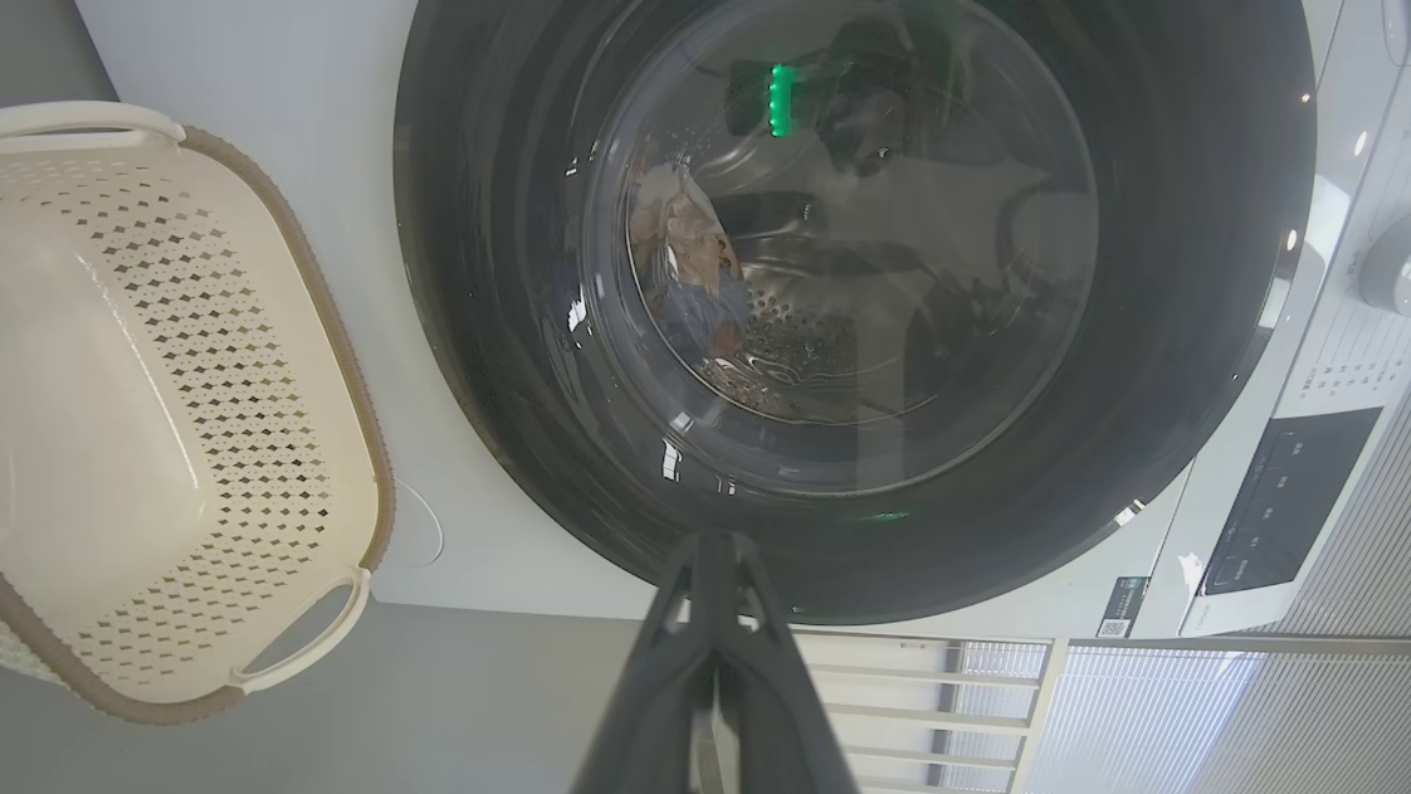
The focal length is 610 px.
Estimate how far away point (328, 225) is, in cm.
38.6
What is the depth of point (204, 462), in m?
0.434
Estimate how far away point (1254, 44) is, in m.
0.245
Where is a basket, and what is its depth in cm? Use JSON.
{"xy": [159, 473], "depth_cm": 41.2}
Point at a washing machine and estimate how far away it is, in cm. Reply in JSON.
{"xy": [929, 287], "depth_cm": 37.6}
